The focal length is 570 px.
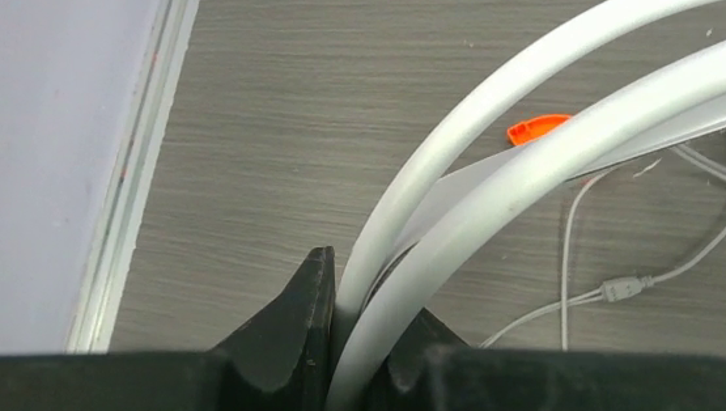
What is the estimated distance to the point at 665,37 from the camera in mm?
454

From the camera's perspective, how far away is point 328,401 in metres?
0.089

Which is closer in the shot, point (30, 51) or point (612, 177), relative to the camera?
point (612, 177)

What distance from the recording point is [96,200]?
1.906 ft

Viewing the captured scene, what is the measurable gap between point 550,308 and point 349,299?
0.354m

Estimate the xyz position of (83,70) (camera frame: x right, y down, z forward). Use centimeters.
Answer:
(-27.6, -13.4, 54.9)

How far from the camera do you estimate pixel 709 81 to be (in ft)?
0.234

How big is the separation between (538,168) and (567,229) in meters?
0.379

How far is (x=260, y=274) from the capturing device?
0.482m

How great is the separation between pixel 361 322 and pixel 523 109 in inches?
16.21

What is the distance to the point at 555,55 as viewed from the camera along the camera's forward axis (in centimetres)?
9.2

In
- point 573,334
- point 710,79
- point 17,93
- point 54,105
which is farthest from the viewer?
point 54,105

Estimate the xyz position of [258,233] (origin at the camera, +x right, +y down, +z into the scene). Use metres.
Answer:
(-0.091, 0.024, 0.492)

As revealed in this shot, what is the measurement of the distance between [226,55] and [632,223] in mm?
392

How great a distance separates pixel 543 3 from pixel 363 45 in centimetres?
16.1

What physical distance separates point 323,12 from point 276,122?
4.61 inches

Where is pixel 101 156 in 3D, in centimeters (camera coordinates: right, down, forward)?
(-27.4, -5.1, 58.5)

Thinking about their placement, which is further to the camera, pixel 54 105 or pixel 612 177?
pixel 54 105

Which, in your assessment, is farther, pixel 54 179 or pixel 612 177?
pixel 54 179

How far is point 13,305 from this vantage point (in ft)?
1.637

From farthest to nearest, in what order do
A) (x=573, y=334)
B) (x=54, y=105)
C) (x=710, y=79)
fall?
1. (x=54, y=105)
2. (x=573, y=334)
3. (x=710, y=79)

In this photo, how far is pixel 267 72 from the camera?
534 millimetres

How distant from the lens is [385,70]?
50.5cm
